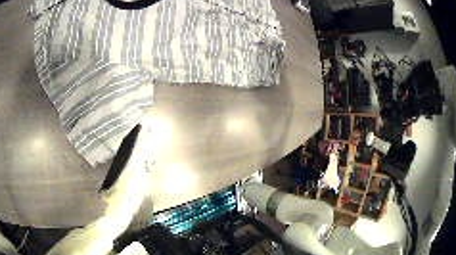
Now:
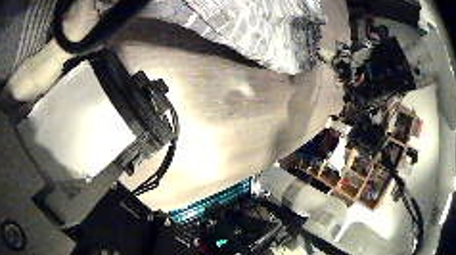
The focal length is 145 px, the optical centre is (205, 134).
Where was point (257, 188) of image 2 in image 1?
[244, 205]
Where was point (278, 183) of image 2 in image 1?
[261, 195]
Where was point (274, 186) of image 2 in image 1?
[258, 199]
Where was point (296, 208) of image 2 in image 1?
[280, 216]
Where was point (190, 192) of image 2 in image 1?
[172, 194]
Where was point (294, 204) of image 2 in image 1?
[277, 212]
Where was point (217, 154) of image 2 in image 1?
[194, 160]
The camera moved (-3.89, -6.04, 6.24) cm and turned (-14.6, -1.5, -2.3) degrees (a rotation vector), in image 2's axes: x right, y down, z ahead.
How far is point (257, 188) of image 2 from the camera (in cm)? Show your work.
Same point in image 1: (244, 205)
Lens distortion: too large to triangulate
Depth by eye ≈ 50.2 cm
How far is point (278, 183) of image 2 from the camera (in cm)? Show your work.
Same point in image 1: (261, 195)
Lens distortion: too large to triangulate
Depth by eye ≈ 41.7 cm
